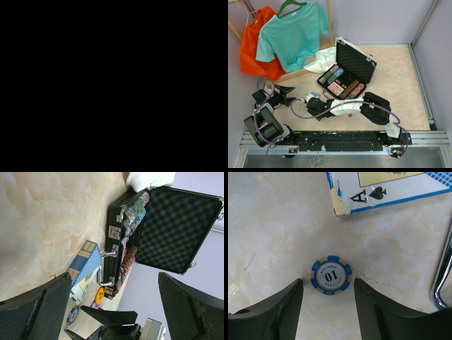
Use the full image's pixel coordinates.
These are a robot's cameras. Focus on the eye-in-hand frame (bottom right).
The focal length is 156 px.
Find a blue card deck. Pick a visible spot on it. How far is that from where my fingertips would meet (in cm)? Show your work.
Where the fingertips would meet: pixel (329, 280), depth ≈ 14.9 cm
Blue card deck: pixel (393, 186), depth ≈ 11.2 cm
Forward = object depth − fingertip depth = 11.2 − 14.9 = -3.7 cm
Right of the fingertips ≈ 4.7 cm
Down from the fingertips ≈ -7.3 cm
Total distance = √(forward² + right² + down²) = √((-3.7)² + 4.7² + (-7.3)²) = 9.4 cm
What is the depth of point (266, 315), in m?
0.066
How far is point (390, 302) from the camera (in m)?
0.087
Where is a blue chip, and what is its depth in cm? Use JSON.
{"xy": [331, 274], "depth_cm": 15.0}
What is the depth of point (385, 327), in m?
0.066
